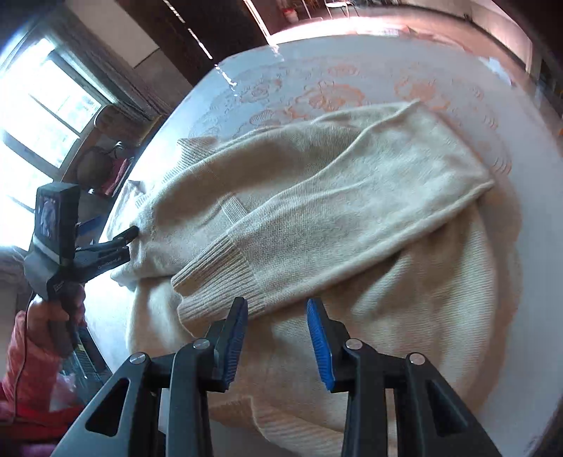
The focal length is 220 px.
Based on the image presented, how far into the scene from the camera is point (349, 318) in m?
0.14

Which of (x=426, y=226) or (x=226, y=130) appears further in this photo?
(x=226, y=130)

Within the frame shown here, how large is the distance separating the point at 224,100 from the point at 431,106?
0.38 metres

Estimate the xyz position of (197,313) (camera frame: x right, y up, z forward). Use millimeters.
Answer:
(-62, -52, 154)

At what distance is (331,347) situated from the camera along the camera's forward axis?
0.247ft

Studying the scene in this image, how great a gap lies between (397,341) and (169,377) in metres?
0.13

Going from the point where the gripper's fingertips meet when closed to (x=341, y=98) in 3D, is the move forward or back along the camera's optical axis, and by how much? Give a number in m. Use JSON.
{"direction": "forward", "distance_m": 0.114}

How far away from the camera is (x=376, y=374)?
2.24 inches

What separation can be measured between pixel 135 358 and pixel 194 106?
0.55 m

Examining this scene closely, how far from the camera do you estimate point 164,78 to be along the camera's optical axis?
1829 mm

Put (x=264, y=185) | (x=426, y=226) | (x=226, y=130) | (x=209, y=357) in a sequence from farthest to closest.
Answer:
(x=226, y=130) → (x=264, y=185) → (x=426, y=226) → (x=209, y=357)

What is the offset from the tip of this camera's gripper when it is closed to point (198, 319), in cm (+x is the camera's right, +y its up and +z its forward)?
(-6.2, -2.1, 2.4)

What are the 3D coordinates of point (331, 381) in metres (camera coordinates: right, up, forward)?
(0.019, -0.047, 0.063)

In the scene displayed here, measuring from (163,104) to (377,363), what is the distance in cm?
301.1

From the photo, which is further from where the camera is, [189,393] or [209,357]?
[209,357]

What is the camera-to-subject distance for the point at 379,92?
8.87 inches

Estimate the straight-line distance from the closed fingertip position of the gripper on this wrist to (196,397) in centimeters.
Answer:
8.4

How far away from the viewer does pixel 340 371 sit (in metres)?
0.06

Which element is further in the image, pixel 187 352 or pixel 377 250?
pixel 377 250

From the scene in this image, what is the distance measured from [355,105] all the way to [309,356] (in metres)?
0.29

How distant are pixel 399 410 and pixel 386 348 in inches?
2.84

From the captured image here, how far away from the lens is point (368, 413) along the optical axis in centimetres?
4.2

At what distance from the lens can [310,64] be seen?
311 millimetres

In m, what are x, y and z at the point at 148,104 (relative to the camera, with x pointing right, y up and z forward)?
(-1.514, 1.669, 1.806)

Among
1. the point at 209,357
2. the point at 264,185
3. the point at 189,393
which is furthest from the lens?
the point at 264,185

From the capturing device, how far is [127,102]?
5.170ft

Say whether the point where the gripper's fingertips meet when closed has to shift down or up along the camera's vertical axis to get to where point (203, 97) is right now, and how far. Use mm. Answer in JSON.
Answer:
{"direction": "up", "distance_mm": 407}
